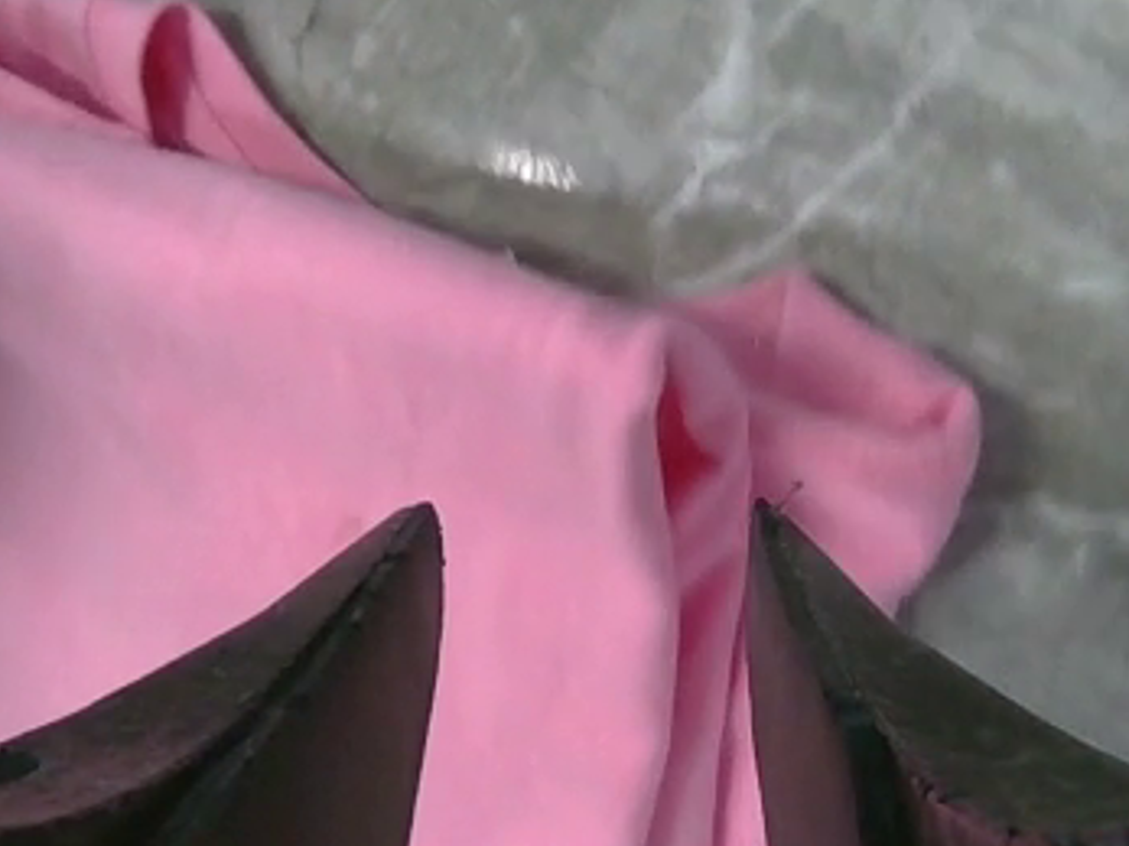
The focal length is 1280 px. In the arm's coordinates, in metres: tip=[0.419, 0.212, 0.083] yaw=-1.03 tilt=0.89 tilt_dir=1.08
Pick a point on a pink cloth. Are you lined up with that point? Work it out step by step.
Pink cloth: pixel (177, 369)
Where the gripper would land, going straight down: (775, 467)
Gap right in the picture ≈ -0.113 m
Gap up in the picture ≈ 0.007 m
Picture right, in the arm's axes = (cos(yaw), sin(yaw)) = (cos(-1.03), sin(-1.03)) = (0.515, -0.857)
Picture up, in the arm's axes = (-sin(yaw), cos(yaw)) = (0.857, 0.515)
Move = gap right · picture right + gap up · picture up = -0.113 · (0.515, -0.857) + 0.007 · (0.857, 0.515) = (-0.052, 0.100) m
New position = tip + move = (0.419, 0.212) + (-0.052, 0.100) = (0.367, 0.312) m
Length of the move = √((-0.052)² + 0.100²) = 0.113 m
Lined up (within 0.02 m)? 0.113 ≥ 0.02, so no
